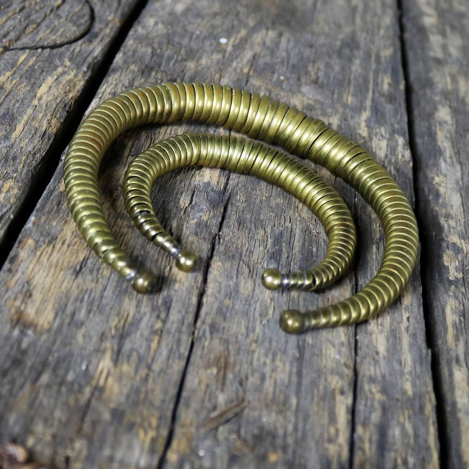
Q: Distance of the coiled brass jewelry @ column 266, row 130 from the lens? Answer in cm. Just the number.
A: 18.8
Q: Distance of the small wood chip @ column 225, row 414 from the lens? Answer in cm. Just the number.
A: 14.5
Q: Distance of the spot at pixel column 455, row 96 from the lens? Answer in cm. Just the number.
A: 22.6
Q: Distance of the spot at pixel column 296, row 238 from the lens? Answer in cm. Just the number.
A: 17.3
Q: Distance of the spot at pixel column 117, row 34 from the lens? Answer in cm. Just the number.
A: 21.3
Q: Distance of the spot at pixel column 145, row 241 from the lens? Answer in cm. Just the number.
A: 16.4
